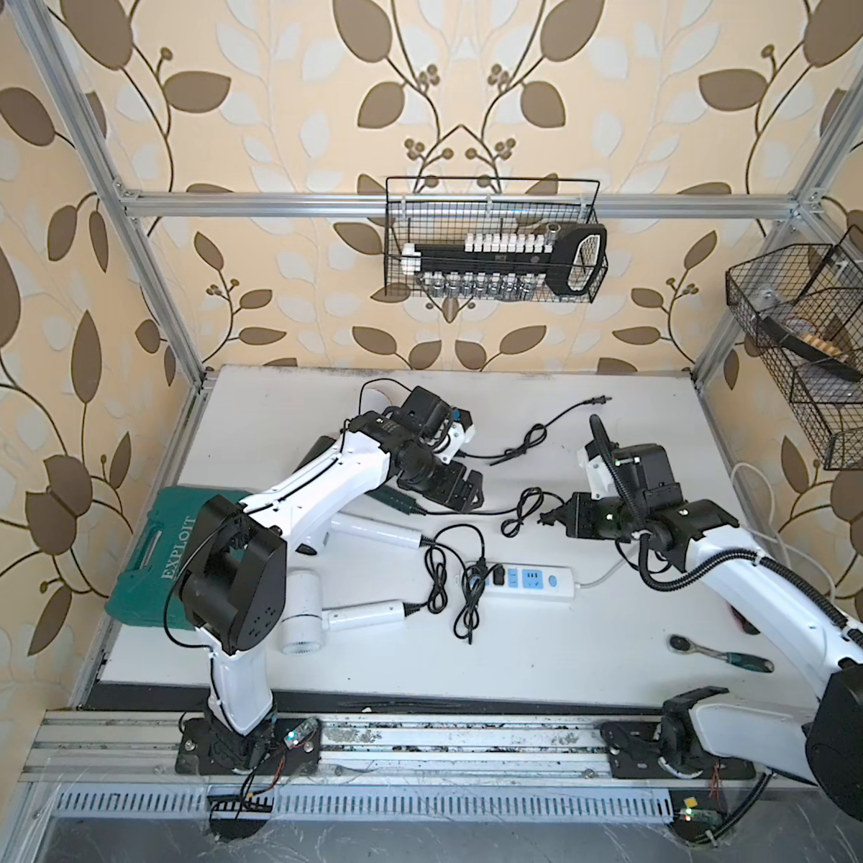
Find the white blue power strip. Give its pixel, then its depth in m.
(536, 581), 0.887 m
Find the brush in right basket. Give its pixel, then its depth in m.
(836, 360), 0.767 m
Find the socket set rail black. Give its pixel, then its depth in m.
(569, 257), 0.852 m
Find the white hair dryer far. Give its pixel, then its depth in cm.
(536, 434), 111.2 cm
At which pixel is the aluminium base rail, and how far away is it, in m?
(67, 746), 0.771 m
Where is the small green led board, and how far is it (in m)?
(307, 728), 0.760 m
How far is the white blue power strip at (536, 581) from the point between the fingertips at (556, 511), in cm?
12.8
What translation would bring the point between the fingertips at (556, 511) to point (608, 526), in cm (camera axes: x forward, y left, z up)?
-13.6, -3.4, 0.1
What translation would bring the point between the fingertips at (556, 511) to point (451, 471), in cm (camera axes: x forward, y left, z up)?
-7.8, 17.5, 7.2
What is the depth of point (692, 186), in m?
0.922
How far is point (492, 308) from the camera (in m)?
1.130
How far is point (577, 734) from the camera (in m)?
0.767
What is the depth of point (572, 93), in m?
0.809
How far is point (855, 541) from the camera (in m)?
0.840
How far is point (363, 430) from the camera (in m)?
0.636
